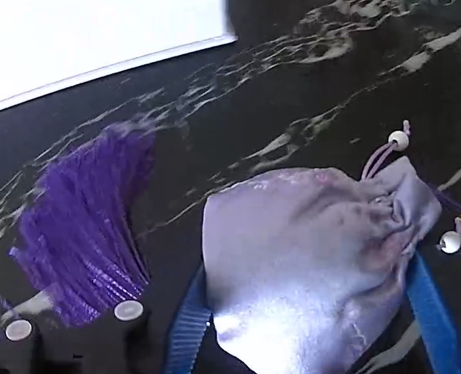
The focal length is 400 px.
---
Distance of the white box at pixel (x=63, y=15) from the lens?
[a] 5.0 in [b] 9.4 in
[a] 5.0 in
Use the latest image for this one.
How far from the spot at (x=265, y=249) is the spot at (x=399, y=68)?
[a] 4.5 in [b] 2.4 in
[a] 4.5 in
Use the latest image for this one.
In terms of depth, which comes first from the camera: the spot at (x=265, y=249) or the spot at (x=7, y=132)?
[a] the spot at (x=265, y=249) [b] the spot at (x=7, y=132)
[a] the spot at (x=265, y=249)
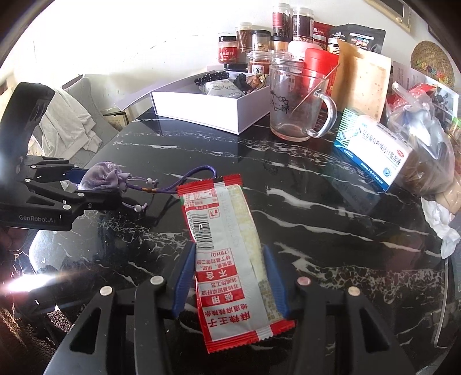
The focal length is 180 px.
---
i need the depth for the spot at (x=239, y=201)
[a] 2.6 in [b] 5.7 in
[b] 5.7 in
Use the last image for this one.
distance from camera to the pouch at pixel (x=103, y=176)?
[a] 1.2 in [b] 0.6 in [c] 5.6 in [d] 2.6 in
[c] 5.6 in
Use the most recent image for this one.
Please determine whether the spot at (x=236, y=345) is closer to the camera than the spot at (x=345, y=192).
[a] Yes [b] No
[a] Yes
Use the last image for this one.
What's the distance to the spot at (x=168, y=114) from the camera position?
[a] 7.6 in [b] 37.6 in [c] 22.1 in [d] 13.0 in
[d] 13.0 in
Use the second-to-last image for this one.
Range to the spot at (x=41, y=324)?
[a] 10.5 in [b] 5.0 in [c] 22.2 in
[b] 5.0 in
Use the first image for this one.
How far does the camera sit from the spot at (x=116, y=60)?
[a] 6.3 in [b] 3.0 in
[a] 6.3 in
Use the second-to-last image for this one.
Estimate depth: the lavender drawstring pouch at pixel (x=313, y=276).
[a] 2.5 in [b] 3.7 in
[b] 3.7 in
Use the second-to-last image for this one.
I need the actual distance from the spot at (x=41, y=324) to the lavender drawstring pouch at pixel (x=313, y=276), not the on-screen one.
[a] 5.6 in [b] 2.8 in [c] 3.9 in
[c] 3.9 in
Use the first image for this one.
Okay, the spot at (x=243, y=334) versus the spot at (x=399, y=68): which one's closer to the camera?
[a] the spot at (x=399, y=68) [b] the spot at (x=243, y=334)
[b] the spot at (x=243, y=334)
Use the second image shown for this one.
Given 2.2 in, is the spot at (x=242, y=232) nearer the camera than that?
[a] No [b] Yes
[a] No
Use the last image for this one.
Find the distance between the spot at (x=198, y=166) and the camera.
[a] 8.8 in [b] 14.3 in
[a] 8.8 in
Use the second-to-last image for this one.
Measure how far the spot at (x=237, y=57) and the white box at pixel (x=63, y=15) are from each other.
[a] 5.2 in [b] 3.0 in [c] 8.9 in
[b] 3.0 in
